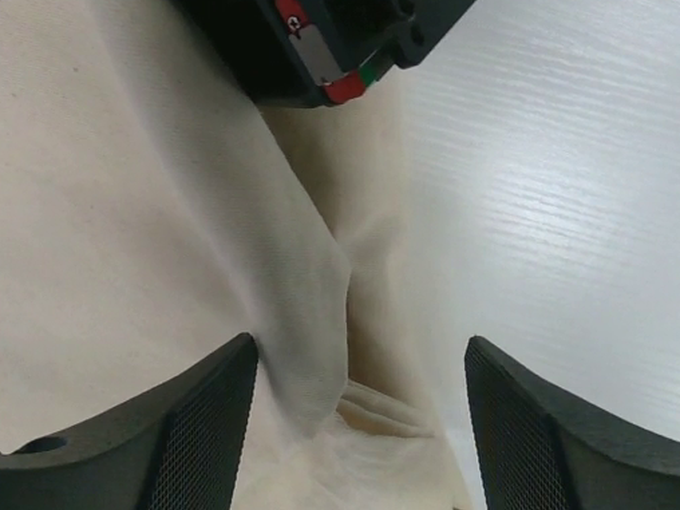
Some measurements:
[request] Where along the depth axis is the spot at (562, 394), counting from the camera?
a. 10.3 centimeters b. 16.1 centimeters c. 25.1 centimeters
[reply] a.
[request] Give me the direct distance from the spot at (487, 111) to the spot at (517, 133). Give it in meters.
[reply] 0.014 meters.
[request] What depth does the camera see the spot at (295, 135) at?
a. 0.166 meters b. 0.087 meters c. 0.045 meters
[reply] a.
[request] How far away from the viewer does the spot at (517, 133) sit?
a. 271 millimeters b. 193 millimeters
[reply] b.
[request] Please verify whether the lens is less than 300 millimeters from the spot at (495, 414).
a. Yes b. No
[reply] a.
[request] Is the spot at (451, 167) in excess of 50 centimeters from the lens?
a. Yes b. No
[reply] b.
